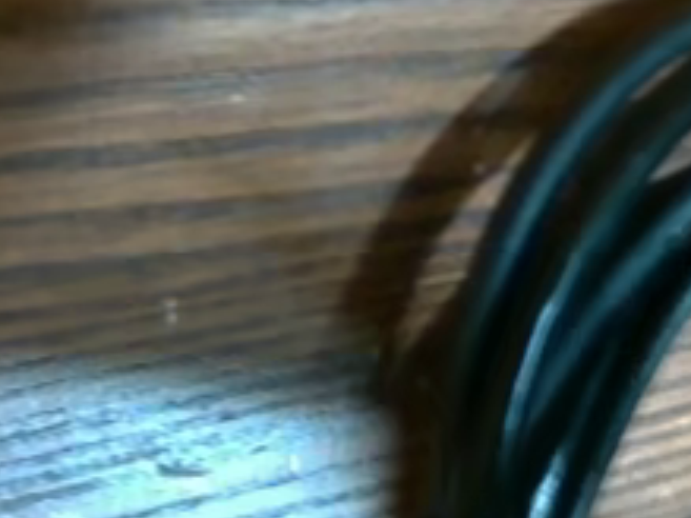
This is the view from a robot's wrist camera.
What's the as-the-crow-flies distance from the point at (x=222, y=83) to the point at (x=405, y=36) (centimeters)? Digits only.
1.6
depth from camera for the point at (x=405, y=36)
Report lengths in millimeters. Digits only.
89
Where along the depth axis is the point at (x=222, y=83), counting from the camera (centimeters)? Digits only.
8.7
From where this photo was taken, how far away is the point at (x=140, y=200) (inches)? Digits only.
3.6
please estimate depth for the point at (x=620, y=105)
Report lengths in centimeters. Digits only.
9.3
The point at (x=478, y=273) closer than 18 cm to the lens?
Yep.
